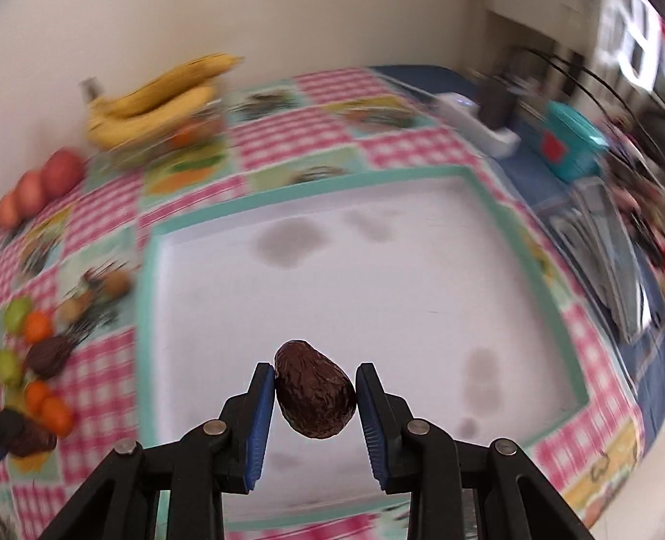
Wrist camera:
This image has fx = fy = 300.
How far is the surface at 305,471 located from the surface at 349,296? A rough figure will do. 122 millimeters
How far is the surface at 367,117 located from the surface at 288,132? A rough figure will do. 98 millimeters
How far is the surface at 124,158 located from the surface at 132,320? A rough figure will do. 215 millimeters
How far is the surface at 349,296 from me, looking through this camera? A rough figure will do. 210 millimeters
